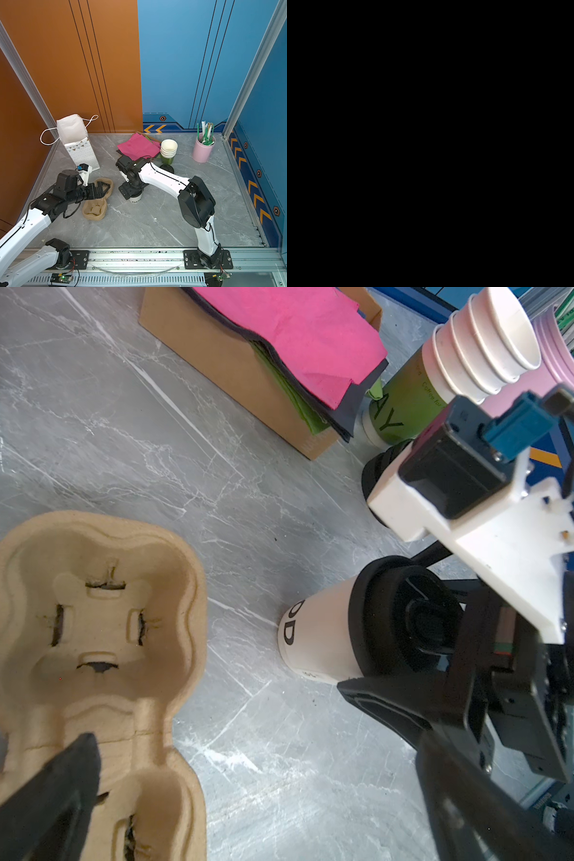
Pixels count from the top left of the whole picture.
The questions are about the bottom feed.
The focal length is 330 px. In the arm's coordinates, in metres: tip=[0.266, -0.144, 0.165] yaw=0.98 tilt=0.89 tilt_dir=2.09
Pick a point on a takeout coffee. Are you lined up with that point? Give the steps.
Takeout coffee: pixel (321, 632)
Where the gripper would land if it went straight down: (172, 718)
Offset right in the picture ≈ 0.101 m
Offset up in the picture ≈ 0.046 m
Picture right, in the arm's axes = (cos(yaw), sin(yaw)) = (cos(0.98), sin(0.98)) = (0.557, 0.830)
Picture up, in the arm's axes = (-sin(yaw), cos(yaw)) = (-0.830, 0.557)
Move = offset right · picture right + offset up · picture up = 0.101 · (0.557, 0.830) + 0.046 · (-0.830, 0.557) = (0.018, 0.109) m
New position = tip + move = (0.266, -0.144) + (0.018, 0.109) = (0.284, -0.035) m
Length of the move = √(0.018² + 0.109²) = 0.110 m
Lined up (within 0.02 m)? 0.110 ≥ 0.02, so no
